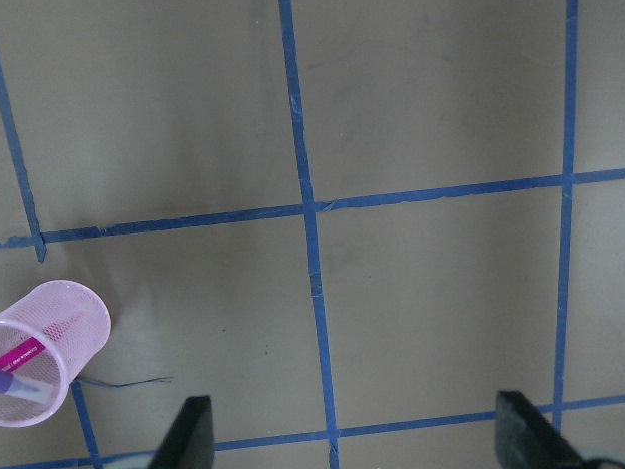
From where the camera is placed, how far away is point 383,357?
46.3cm

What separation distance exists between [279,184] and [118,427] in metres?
0.299

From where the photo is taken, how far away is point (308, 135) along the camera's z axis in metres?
0.407

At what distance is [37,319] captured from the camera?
36.1cm

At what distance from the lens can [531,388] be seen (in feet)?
1.568

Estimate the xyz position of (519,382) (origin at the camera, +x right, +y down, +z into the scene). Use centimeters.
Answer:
(21.3, 15.2, 47.6)

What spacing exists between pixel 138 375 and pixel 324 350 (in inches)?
7.25

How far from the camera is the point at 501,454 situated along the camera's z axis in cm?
14.0

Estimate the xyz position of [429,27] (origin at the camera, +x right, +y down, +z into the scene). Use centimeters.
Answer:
(9.7, -17.2, 38.7)

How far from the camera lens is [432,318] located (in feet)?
1.491

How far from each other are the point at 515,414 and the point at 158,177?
1.168 feet

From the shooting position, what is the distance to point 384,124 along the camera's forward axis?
406mm

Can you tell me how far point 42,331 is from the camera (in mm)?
353

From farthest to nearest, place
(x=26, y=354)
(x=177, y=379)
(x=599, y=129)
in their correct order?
(x=177, y=379), (x=599, y=129), (x=26, y=354)

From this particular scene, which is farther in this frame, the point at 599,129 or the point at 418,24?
the point at 599,129

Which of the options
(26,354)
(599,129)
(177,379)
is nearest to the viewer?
(26,354)

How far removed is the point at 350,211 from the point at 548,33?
0.739 ft

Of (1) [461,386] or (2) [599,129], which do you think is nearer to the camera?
(2) [599,129]

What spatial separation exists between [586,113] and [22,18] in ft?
1.583

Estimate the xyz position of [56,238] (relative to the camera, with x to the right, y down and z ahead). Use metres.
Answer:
(-0.231, 0.003, 0.422)

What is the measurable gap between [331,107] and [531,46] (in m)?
0.177

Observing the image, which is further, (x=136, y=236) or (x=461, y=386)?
(x=461, y=386)

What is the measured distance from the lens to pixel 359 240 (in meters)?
0.432
